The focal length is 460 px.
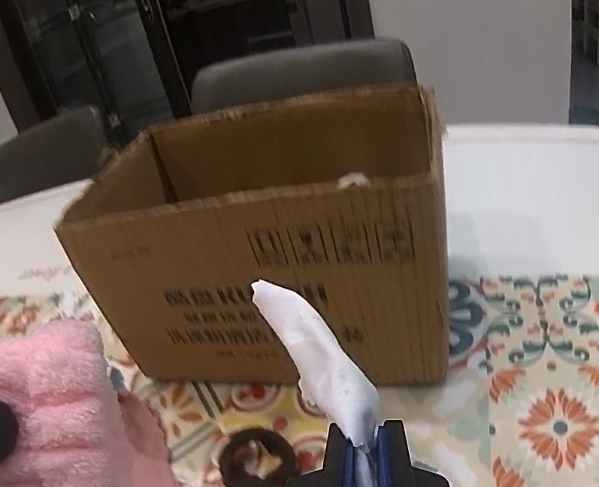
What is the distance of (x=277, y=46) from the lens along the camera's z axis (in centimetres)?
331.5

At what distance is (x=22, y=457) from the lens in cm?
11.2

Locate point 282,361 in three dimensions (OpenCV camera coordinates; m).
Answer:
(-0.012, 0.077, 0.296)

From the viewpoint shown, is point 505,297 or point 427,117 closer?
point 427,117

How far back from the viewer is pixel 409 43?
129.2 cm

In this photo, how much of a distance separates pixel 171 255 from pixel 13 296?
43.5cm

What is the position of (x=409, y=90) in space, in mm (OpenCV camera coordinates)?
(75, -111, 312)

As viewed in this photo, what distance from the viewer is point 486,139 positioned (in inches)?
21.55

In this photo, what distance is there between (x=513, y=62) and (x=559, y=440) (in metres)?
1.302

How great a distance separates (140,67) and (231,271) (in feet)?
5.566

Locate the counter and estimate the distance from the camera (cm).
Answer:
(581, 188), 42.7 cm

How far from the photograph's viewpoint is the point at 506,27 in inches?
46.08

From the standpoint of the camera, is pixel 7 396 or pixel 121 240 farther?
pixel 121 240

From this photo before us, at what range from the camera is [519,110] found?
1.318 meters

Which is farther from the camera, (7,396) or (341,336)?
(341,336)

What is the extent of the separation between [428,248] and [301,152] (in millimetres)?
174

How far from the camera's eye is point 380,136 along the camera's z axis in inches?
13.38

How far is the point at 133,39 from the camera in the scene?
1591 millimetres

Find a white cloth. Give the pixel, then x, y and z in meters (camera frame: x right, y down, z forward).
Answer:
(322, 355), at (0.006, 0.030, 0.121)

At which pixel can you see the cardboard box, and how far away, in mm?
[280, 248], 235 mm
